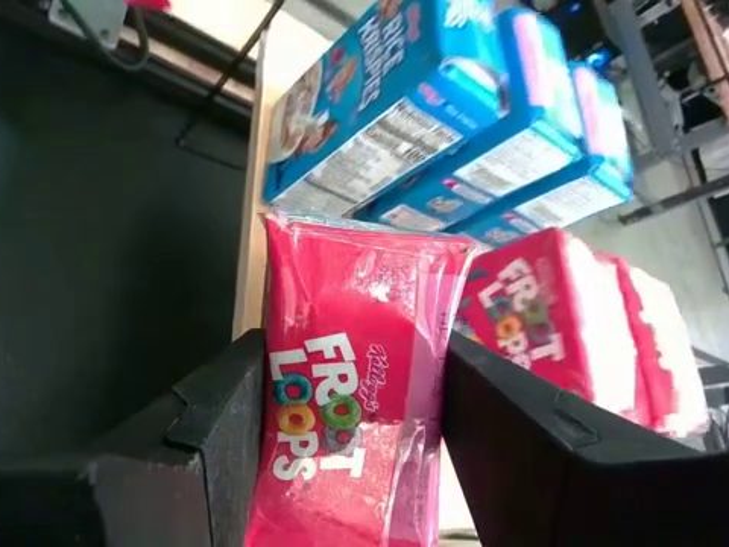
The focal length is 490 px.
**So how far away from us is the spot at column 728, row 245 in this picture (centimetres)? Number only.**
456.2

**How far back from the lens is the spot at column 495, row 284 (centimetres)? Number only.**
21.2

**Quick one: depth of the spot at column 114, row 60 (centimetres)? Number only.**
36.6

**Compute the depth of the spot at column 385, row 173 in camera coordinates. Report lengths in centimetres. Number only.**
23.3

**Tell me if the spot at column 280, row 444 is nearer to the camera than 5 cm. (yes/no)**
No

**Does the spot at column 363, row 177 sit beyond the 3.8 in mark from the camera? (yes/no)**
Yes

